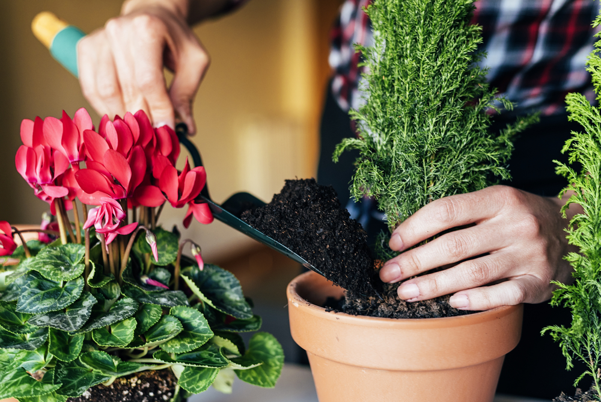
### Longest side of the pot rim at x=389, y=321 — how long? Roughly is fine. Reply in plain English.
It measures roughly 165 millimetres.

